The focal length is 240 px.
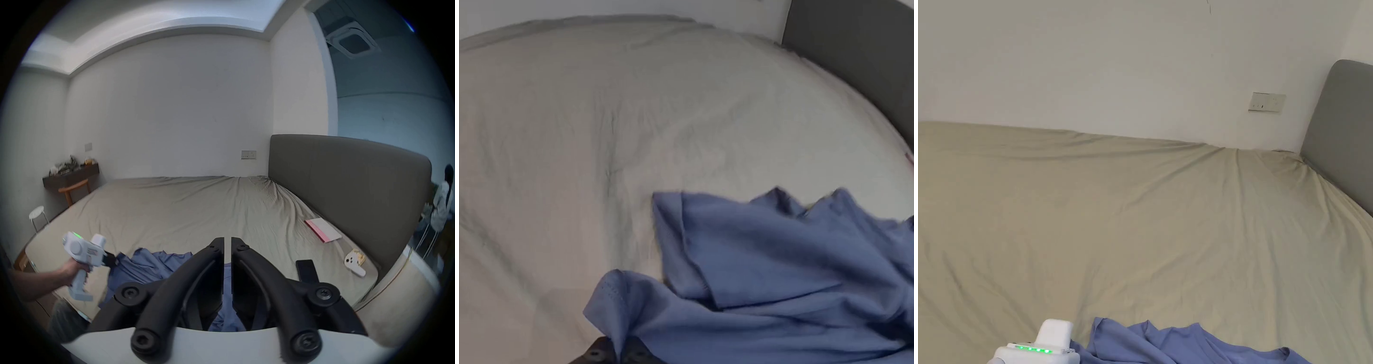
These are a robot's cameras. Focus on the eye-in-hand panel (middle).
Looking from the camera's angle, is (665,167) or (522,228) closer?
(522,228)

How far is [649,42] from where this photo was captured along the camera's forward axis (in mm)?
578

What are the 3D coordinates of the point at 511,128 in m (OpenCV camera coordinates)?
(-0.197, -0.073, 0.234)

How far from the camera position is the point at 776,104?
0.432 meters

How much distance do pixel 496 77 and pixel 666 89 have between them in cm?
31.4

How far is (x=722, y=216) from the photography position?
0.622ft

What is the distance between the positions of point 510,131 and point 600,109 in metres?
0.113

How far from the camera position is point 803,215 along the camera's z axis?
234 mm

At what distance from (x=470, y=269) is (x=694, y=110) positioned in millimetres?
310

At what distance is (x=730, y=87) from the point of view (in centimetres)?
43.2

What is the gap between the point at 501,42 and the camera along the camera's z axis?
1.793ft

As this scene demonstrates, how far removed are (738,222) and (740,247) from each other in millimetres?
20

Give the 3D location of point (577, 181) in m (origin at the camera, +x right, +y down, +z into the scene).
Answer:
(-0.093, -0.003, 0.197)

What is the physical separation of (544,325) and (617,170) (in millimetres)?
146

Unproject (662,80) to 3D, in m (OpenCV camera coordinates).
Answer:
(-0.032, -0.169, 0.390)

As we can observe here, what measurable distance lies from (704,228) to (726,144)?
133 mm

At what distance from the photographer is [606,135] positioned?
0.251 metres

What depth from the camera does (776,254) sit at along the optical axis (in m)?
0.189

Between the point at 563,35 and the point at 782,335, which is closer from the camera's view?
the point at 782,335

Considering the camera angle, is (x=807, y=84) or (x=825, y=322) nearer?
(x=825, y=322)

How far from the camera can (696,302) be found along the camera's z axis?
15.4 centimetres

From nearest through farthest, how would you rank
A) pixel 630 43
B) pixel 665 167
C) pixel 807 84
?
pixel 665 167 < pixel 630 43 < pixel 807 84

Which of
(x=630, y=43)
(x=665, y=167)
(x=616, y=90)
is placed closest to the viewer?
(x=665, y=167)
